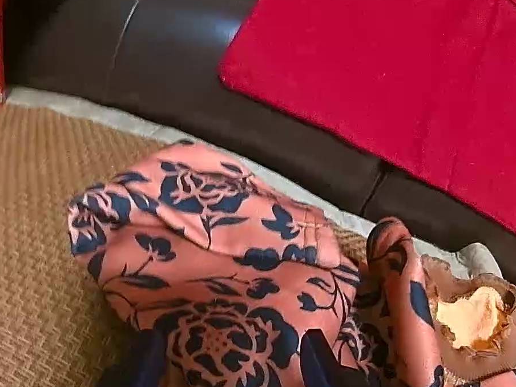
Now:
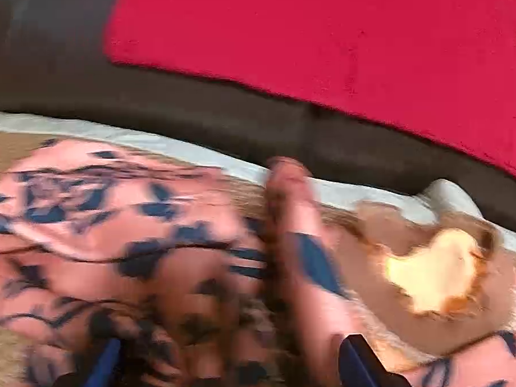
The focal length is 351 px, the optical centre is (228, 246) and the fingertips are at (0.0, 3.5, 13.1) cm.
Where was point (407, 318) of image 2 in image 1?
[449, 350]
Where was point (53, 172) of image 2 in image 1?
[189, 169]
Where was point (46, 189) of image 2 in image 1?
[186, 183]
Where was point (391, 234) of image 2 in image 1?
[442, 284]
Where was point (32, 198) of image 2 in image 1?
[175, 188]
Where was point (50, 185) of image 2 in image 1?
[189, 181]
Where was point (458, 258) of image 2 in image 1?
[487, 309]
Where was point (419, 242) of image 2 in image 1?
[461, 293]
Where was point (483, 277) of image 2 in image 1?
[504, 327]
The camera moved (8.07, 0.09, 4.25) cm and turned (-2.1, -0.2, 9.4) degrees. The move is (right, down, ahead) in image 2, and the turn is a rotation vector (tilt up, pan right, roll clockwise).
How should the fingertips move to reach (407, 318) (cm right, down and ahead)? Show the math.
Match in image 1: (449, 350)
Lens distortion: too large to triangulate
Depth by eye ≈ 20.1 cm
Right of the camera ≈ 11.5 cm
Down from the camera ≈ 4.6 cm
Offset = (right, down, depth) - fingertips = (11.5, 4.6, 20.1) - (0.0, 3.5, 13.1) = (11.5, 1.1, 7.0) cm
Would closing now pinch that exact spot? no
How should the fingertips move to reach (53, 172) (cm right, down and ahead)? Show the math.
Match in image 1: (189, 169)
Lens distortion: too large to triangulate
Depth by eye ≈ 20.7 cm
Right of the camera ≈ -11.6 cm
Down from the camera ≈ -4.9 cm
Offset = (right, down, depth) - fingertips = (-11.6, -4.9, 20.7) - (0.0, 3.5, 13.1) = (-11.6, -8.4, 7.6) cm
Would closing now pinch that exact spot? no
